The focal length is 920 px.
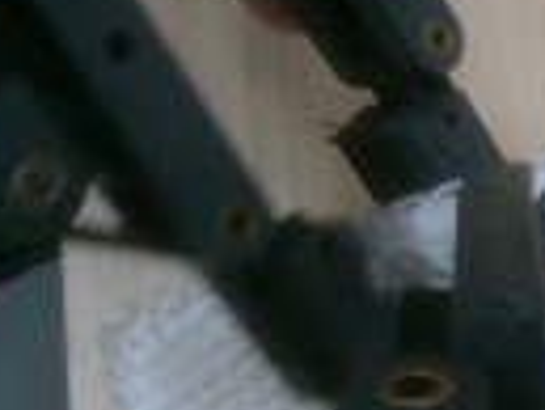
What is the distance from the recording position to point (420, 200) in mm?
143

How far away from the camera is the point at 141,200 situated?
0.117m

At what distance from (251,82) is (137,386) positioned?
62mm

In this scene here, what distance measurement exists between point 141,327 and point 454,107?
6.8cm

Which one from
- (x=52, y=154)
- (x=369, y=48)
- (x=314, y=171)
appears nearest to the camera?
(x=52, y=154)

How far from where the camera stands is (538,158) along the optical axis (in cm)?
16.5

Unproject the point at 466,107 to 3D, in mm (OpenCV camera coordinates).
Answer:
(31, -15, 144)

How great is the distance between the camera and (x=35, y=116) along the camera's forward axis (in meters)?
0.111

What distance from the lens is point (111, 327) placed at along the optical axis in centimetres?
17.3

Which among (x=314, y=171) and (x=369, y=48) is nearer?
(x=369, y=48)

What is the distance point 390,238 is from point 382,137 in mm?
18

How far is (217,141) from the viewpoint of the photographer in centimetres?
11.7

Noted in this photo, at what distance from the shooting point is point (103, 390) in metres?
0.170

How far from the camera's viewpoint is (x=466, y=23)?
178 millimetres

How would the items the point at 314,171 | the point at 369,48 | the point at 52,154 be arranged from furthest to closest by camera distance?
the point at 314,171, the point at 369,48, the point at 52,154

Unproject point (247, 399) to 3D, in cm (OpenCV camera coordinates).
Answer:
(-0.3, 3.3, 16.1)

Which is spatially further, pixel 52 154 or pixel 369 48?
pixel 369 48

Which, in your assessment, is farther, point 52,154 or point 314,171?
point 314,171

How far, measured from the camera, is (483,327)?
68mm

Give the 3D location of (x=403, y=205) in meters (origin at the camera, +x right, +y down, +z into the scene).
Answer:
(0.021, 0.000, 0.144)

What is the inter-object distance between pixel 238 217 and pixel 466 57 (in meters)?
0.074

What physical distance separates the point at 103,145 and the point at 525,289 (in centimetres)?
6.1

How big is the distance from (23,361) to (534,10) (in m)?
0.162
